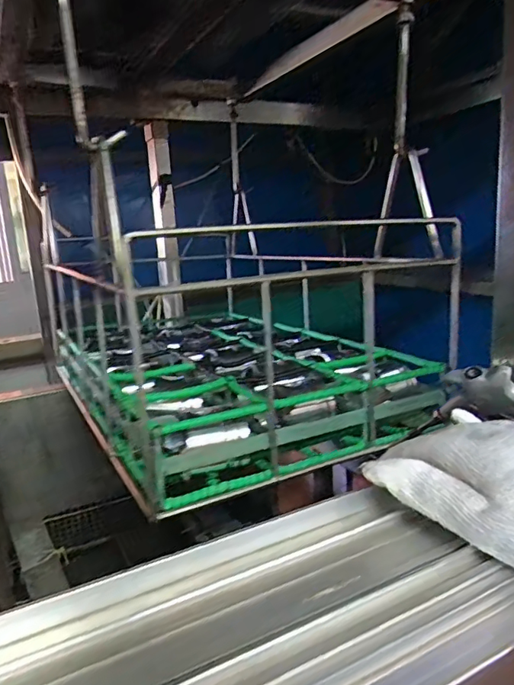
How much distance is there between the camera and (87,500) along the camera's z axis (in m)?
1.545

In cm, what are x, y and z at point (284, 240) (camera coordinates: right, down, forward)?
(6.6, -24.9, 124.5)

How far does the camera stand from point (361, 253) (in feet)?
3.208

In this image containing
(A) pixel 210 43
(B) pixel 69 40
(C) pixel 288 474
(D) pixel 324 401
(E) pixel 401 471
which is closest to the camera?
(E) pixel 401 471

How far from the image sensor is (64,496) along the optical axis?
1484mm

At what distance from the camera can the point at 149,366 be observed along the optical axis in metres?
0.907

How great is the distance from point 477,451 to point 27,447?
1.357 m

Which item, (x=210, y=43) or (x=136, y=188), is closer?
(x=210, y=43)

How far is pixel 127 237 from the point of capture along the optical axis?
1587 millimetres

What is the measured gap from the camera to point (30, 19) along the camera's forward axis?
3.247 ft

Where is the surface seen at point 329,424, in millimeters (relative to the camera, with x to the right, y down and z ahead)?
(99, 113, 699)

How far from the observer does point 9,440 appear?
137.1cm

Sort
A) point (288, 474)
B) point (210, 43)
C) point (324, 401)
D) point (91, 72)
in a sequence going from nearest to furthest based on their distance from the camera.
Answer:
point (288, 474) < point (324, 401) < point (210, 43) < point (91, 72)

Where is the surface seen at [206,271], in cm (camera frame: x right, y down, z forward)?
(-15.4, -21.7, 154.7)

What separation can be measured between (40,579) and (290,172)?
3.645 feet

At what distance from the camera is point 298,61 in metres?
1.088

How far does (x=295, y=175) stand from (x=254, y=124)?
0.644 ft

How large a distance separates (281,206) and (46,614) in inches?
45.11

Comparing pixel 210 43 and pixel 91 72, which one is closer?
pixel 210 43

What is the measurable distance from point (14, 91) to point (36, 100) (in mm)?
43

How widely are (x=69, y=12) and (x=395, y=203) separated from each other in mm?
562

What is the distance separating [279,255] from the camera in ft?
4.185

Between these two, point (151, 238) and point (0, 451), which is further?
point (151, 238)
